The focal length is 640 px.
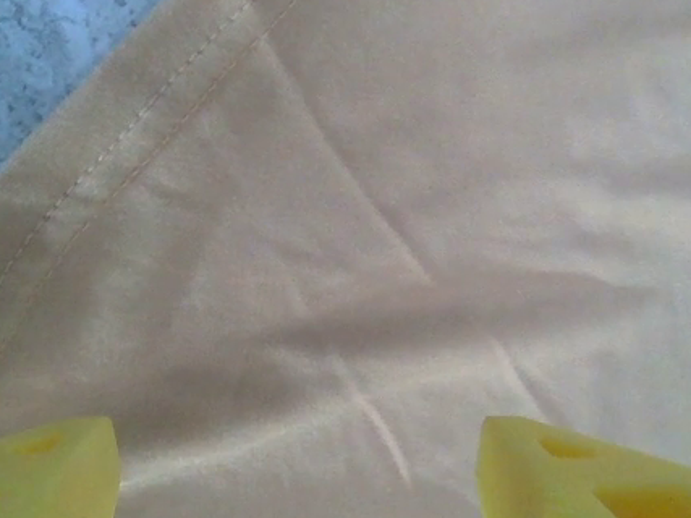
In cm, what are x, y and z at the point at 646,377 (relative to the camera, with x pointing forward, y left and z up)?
(21.3, -9.5, -3.7)

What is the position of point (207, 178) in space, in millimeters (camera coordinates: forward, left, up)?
(118, 26, 15)

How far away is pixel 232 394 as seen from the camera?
13.3 cm

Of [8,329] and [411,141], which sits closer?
[8,329]

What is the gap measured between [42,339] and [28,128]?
0.121 ft

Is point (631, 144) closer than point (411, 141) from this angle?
No

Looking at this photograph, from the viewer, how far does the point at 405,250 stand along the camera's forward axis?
147 millimetres

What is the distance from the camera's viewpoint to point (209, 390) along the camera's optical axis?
0.427 feet

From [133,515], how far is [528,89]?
0.13 meters

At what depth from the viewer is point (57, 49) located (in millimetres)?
98

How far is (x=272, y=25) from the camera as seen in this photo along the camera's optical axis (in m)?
0.12

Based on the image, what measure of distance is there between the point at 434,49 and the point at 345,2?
0.03 m

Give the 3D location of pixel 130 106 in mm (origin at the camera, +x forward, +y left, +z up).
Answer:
(107, 38, 27)

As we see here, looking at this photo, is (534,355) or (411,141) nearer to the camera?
(411,141)

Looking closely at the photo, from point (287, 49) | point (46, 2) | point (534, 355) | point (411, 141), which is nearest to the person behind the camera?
point (46, 2)

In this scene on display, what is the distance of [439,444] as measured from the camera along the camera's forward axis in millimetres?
166

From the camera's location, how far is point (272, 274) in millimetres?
131

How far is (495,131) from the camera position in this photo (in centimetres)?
15.3

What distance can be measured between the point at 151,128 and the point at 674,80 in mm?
150

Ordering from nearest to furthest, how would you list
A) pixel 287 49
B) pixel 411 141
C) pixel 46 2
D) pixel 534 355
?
pixel 46 2 < pixel 287 49 < pixel 411 141 < pixel 534 355

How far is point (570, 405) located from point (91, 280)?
0.14 meters

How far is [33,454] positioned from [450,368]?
108 millimetres

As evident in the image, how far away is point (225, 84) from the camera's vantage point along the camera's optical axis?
11.5cm
